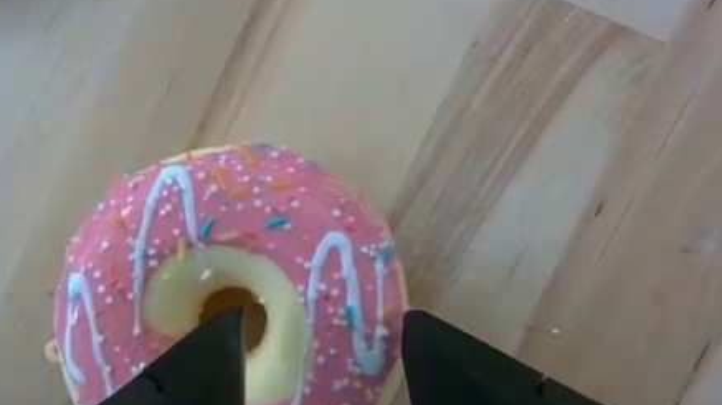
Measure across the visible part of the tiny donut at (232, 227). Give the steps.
True size ≈ 7.6 cm
Edge pixels: (77, 231), (398, 379)
Apparent size = √((398 - 77)² + (379 - 231)²) = 353 px
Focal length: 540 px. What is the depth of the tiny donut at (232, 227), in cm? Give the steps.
Depth = focal length · true size / apparent size = 540 · 7.6 / 353 = 11.6 cm
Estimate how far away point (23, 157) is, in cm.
14.8
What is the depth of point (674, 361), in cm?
12.8
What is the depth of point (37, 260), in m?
0.148
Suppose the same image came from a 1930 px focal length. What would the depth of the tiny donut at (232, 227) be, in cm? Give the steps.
Depth = focal length · true size / apparent size = 1930 · 7.6 / 353 = 41.6 cm
